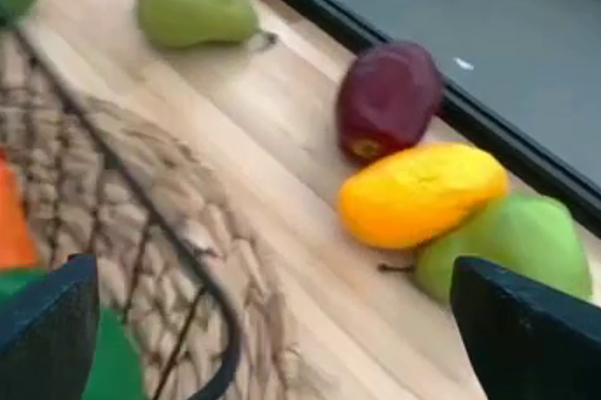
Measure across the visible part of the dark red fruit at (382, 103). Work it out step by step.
Physical size ≈ 6.5 cm
Edge pixels: (336, 103), (439, 103)
Apparent size = 439 - 336 = 103 px
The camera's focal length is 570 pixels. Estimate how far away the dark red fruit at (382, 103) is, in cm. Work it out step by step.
Depth = focal length × physical size / apparent size = 570 × 6.5 / 103 = 36.0 cm
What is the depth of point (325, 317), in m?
0.315
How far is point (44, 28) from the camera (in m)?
0.429
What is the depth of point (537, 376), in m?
0.083
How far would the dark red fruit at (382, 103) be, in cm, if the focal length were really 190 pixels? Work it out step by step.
Depth = focal length × physical size / apparent size = 190 × 6.5 / 103 = 12.0 cm
